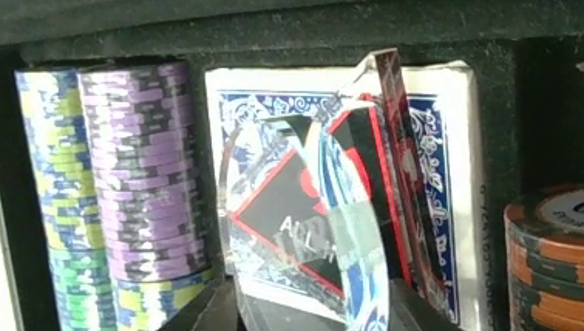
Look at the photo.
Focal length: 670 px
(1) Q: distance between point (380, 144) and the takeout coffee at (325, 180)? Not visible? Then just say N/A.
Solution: N/A
